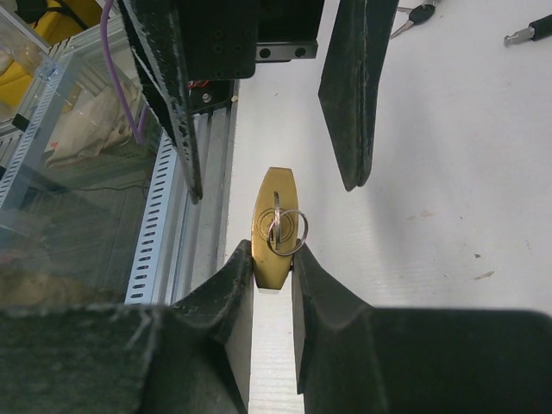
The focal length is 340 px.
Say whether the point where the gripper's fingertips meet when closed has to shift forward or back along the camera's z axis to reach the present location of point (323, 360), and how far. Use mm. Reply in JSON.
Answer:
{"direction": "back", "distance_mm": 97}

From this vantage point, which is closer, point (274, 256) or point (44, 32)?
point (274, 256)

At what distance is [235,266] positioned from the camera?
10.9 centimetres

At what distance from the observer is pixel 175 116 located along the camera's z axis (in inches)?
4.98

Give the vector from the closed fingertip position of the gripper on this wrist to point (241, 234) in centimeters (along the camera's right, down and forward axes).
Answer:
(-3.6, 0.9, 21.2)

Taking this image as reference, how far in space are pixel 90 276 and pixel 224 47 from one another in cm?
43.2

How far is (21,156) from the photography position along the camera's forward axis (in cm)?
64.0

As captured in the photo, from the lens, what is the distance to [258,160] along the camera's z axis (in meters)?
0.402

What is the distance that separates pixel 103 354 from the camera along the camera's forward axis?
0.104 ft

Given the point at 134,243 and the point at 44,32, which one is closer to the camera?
the point at 134,243

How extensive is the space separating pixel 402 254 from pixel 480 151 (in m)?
0.123

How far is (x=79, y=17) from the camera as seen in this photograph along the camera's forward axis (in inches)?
98.31

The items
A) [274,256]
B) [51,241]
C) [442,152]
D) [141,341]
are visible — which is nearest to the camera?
[141,341]

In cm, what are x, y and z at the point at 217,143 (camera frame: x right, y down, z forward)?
(-7.9, -8.8, 44.8)

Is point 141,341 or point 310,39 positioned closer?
point 141,341

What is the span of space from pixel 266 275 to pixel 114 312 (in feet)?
0.291

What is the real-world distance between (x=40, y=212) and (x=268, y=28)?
62.1 centimetres

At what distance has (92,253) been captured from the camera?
1.639 feet

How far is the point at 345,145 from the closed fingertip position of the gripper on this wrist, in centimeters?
5.7

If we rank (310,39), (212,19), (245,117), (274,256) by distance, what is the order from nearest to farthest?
(274,256)
(212,19)
(310,39)
(245,117)

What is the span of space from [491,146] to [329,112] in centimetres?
21.6

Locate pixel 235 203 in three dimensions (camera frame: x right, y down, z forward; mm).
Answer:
(-47, -7, 385)

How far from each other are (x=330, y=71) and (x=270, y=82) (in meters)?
0.320

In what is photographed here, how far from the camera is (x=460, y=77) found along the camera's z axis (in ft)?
1.152

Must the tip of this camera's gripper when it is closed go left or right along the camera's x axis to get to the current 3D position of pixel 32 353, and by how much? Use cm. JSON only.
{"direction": "left", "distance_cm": 2.2}

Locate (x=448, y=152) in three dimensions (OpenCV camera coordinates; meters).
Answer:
(0.163, -0.054, 0.317)

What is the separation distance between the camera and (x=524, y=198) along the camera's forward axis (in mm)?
273
